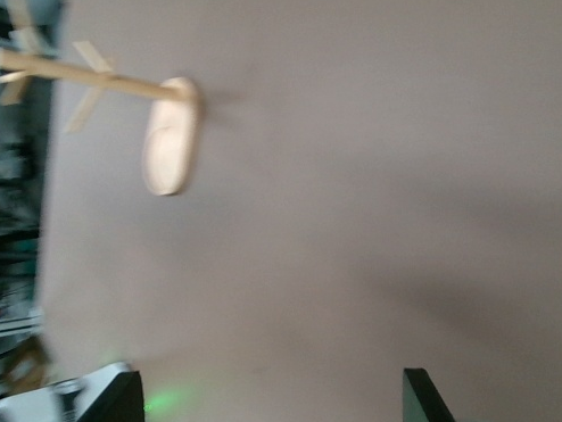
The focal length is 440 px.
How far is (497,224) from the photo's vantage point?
1.330 feet

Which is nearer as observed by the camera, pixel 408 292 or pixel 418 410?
pixel 418 410

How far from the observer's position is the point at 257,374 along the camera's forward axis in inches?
26.02

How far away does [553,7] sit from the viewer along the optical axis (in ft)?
1.22

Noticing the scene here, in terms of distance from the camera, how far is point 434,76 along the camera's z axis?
454mm

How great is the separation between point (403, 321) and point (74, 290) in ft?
3.38

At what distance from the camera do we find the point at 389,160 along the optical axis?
493 millimetres

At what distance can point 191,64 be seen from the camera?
2.603ft

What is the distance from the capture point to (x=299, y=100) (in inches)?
23.51

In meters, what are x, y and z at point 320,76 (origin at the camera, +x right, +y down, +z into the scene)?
(0.051, -0.174, 0.571)

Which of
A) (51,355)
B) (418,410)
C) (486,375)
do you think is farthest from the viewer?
(51,355)

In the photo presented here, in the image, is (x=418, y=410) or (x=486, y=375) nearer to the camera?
(x=418, y=410)

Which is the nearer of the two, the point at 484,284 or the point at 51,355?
the point at 484,284

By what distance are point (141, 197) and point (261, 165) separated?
0.39 m

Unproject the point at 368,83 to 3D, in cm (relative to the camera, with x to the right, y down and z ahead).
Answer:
(10.3, -15.0, 51.6)

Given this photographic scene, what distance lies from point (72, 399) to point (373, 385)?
0.65 metres

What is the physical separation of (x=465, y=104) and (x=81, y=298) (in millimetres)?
1099

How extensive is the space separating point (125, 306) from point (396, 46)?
80.1cm

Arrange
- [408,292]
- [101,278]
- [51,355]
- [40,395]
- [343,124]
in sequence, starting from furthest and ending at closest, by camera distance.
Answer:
[51,355]
[101,278]
[40,395]
[343,124]
[408,292]

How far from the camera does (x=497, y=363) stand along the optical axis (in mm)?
405

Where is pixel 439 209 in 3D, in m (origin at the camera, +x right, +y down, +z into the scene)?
(0.165, -0.001, 0.449)

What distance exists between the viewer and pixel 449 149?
441mm

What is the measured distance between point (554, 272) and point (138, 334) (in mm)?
822
